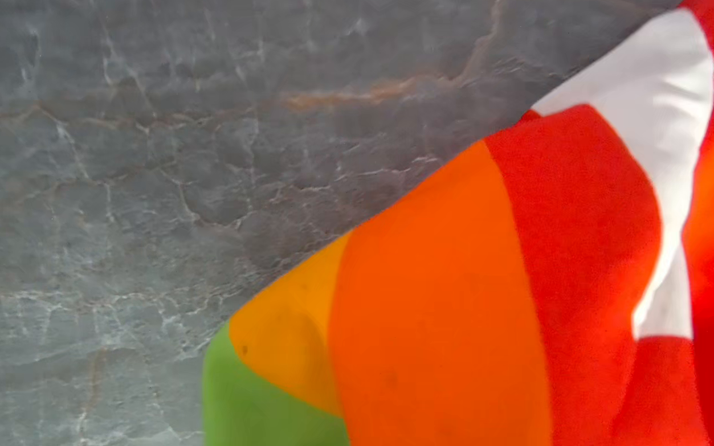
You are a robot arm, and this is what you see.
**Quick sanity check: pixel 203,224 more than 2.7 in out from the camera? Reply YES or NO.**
YES.

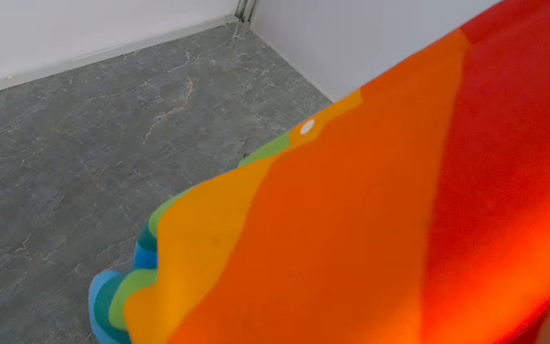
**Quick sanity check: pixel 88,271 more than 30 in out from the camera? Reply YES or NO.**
NO.

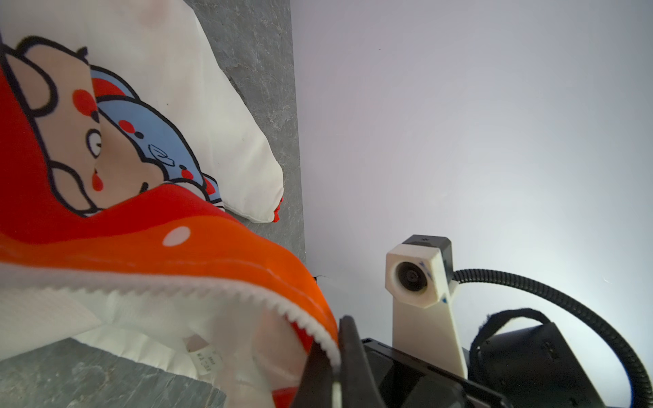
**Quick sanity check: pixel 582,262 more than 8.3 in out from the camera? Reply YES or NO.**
YES.

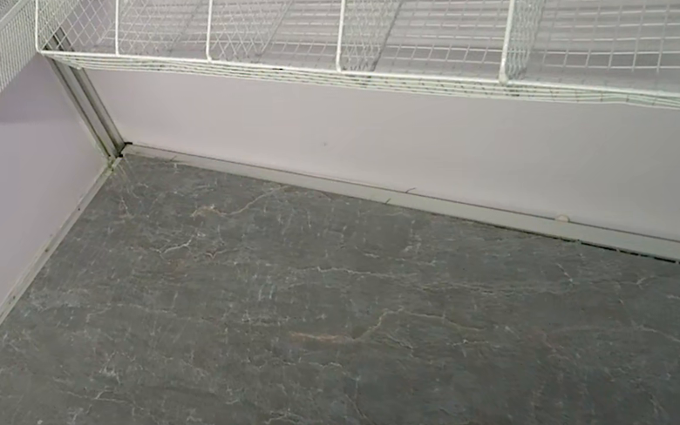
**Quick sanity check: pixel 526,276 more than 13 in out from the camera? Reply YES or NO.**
YES.

